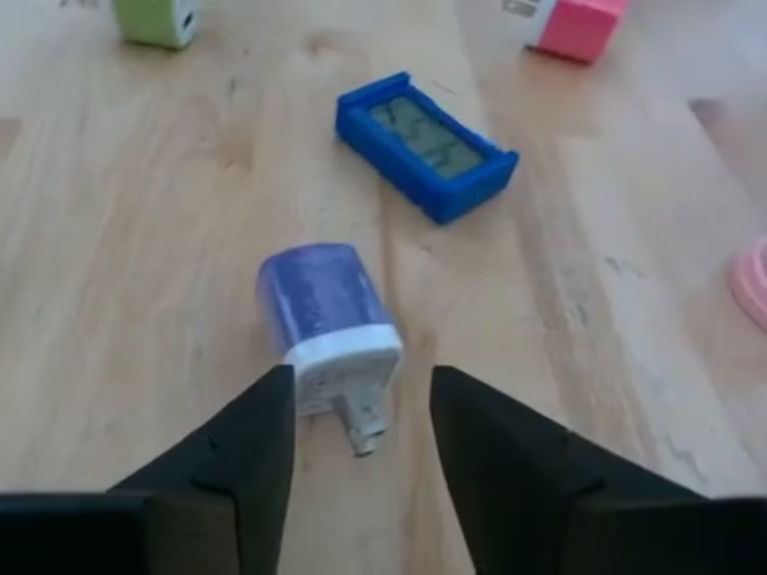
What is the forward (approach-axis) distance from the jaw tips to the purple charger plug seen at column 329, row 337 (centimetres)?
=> 1.1 cm
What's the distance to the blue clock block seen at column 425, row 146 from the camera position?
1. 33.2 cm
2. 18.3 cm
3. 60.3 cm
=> 2
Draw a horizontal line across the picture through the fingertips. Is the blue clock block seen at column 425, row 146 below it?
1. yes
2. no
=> 2
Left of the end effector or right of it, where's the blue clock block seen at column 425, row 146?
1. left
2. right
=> 2
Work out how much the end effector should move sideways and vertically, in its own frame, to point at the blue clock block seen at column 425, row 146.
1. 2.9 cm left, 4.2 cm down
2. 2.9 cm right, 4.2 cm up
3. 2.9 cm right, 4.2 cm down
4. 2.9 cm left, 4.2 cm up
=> 2
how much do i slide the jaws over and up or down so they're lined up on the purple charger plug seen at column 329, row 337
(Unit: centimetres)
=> 0.7 cm left, 0.6 cm up
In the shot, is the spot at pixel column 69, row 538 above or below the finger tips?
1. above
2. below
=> 2
